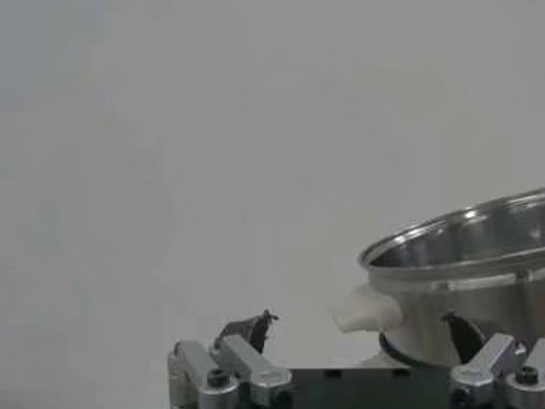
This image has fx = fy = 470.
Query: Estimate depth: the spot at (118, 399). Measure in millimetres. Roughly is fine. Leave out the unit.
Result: 750
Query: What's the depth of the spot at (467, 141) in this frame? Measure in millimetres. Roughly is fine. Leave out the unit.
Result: 699
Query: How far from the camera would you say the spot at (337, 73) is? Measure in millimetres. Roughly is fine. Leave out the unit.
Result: 707
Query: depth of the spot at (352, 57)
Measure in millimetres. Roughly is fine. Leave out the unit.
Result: 705
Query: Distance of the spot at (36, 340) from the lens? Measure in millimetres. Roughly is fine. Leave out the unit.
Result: 753
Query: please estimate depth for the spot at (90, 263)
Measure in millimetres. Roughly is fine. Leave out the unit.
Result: 741
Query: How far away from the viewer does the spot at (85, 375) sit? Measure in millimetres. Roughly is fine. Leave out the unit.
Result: 752
